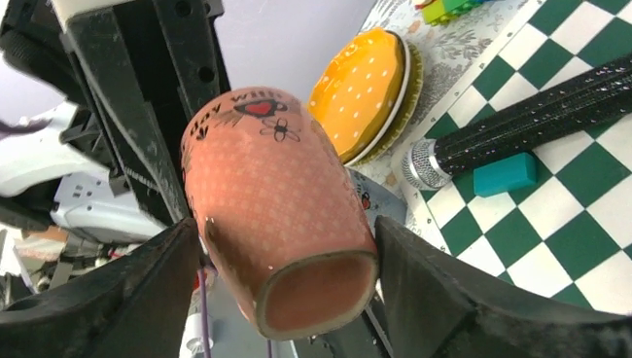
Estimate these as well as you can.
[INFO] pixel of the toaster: toaster not found
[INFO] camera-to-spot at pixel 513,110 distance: 0.345 m
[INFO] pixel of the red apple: no red apple visible
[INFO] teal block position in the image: 503,174
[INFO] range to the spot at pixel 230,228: 0.131 m
